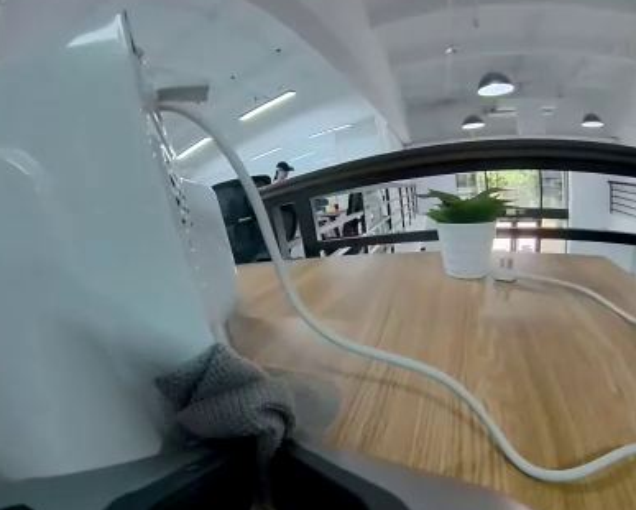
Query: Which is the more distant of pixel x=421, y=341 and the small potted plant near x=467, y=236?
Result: small potted plant near x=467, y=236
